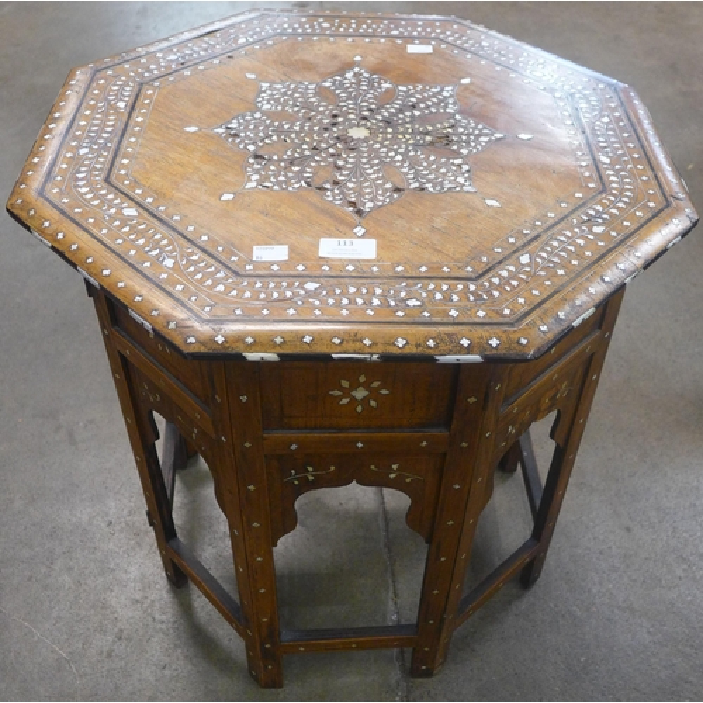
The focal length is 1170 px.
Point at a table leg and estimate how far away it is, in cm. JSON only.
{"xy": [250, 515], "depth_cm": 117.0}
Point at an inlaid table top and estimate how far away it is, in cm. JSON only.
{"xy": [350, 190], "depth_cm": 113.8}
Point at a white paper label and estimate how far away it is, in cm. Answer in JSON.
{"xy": [347, 248], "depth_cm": 107.1}
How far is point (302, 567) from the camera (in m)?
1.541
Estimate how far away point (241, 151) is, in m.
1.190
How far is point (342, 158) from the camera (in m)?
1.183
